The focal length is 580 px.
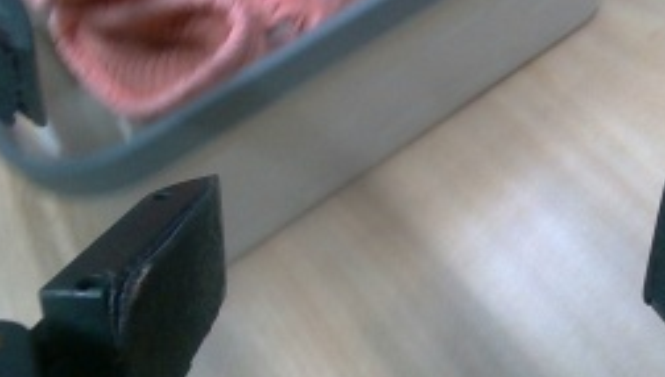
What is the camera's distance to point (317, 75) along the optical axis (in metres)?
0.18

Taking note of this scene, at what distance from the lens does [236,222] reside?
22.3 centimetres

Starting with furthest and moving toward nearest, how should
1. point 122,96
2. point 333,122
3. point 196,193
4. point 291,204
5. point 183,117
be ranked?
point 291,204, point 333,122, point 122,96, point 183,117, point 196,193

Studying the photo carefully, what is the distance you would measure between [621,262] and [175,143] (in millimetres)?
160

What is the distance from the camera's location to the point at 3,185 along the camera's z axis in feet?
0.99

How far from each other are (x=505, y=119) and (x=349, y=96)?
0.275ft

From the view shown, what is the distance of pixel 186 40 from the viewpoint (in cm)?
21.1

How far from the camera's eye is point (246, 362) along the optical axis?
8.59 inches

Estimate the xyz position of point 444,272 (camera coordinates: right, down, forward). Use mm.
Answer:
(43, 32, 218)

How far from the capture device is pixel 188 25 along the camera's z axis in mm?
208

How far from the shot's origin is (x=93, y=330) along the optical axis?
65 millimetres

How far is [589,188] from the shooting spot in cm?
22.1

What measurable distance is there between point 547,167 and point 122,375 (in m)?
0.20

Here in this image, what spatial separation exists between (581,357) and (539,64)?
13.9cm

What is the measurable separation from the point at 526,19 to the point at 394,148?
3.07 inches

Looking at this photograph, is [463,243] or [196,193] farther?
[463,243]

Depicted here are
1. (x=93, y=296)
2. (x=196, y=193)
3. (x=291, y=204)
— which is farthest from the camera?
(x=291, y=204)

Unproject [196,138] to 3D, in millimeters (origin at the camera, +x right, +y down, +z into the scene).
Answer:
(-41, -15, 177)

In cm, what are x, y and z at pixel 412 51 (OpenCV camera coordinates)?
(3.0, -5.0, 20.7)

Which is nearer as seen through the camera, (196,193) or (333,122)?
(196,193)

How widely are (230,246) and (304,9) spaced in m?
0.10

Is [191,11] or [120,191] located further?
[191,11]

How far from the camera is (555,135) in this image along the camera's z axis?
24.0cm
